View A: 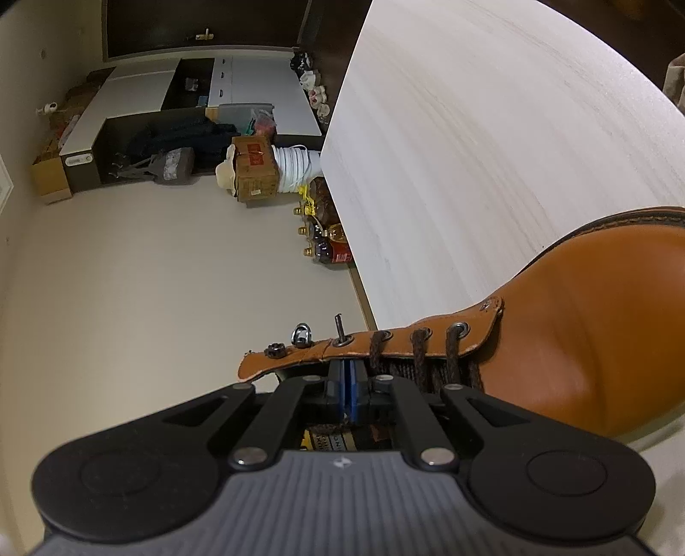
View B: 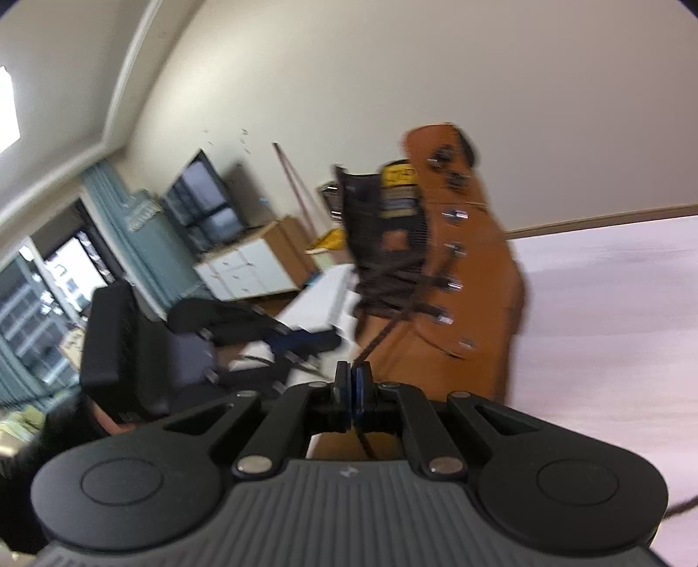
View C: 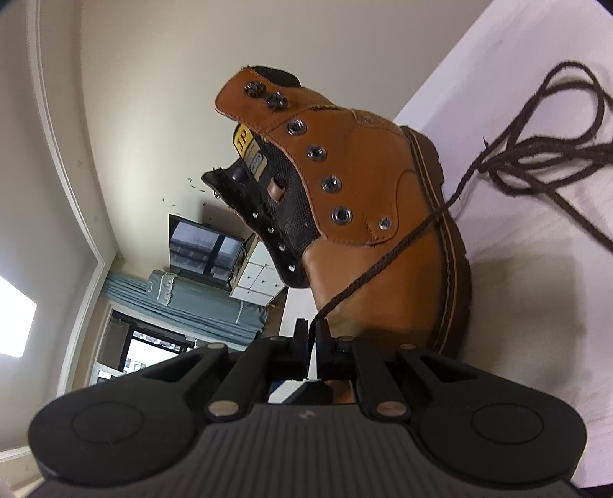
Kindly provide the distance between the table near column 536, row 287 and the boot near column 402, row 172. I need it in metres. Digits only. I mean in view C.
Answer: 0.11
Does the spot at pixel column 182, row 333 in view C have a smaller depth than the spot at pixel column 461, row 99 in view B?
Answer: No.
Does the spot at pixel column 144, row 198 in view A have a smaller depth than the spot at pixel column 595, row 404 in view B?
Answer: No.
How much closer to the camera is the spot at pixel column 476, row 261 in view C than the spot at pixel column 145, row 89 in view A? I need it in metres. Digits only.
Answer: 1.66
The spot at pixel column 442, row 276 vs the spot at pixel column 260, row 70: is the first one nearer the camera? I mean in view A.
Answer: Yes.
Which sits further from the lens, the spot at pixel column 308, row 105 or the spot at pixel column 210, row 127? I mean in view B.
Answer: spot at pixel column 210, row 127
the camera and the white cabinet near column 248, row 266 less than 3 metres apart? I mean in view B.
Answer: Yes.
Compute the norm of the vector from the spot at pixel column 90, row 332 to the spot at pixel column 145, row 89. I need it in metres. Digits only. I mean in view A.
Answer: 1.92
